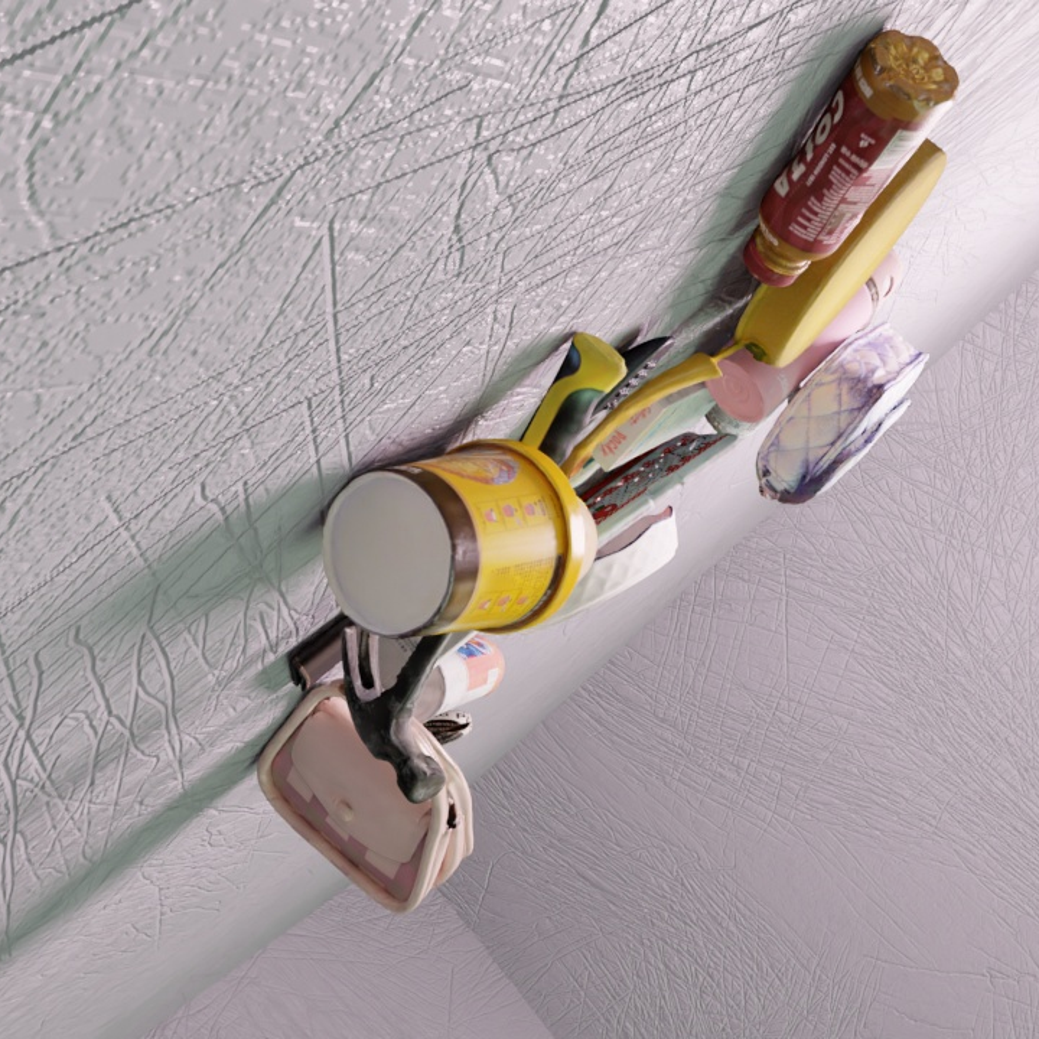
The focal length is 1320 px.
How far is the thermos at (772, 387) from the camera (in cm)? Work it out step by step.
Edges: (711, 397), (902, 275)
Real span across the line of sight: about 18.9 cm
Span in the image = sqrt((902 - 711)^2 + (397 - 275)^2) = 227 px
Depth = focal length * real span / span in the image = 1320 * 18.9 / 227 = 109.9 cm
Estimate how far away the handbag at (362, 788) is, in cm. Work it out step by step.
Edges: (287, 716), (457, 868)
Real span across the line of sight: about 19.3 cm
Span in the image = sqrt((457 - 287)^2 + (868 - 716)^2) = 228 px
Depth = focal length * real span / span in the image = 1320 * 19.3 / 228 = 111.7 cm
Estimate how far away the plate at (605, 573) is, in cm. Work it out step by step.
Edges: (544, 622), (676, 529)
Real span across the line of sight: about 15.8 cm
Span in the image = sqrt((676 - 544)^2 + (622 - 529)^2) = 161 px
Depth = focal length * real span / span in the image = 1320 * 15.8 / 161 = 129.5 cm
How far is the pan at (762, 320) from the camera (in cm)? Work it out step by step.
Edges: (570, 479), (945, 157)
Real span across the line of sight: about 36.0 cm
Span in the image = sqrt((945 - 570)^2 + (479 - 157)^2) = 494 px
Depth = focal length * real span / span in the image = 1320 * 36.0 / 494 = 96.2 cm
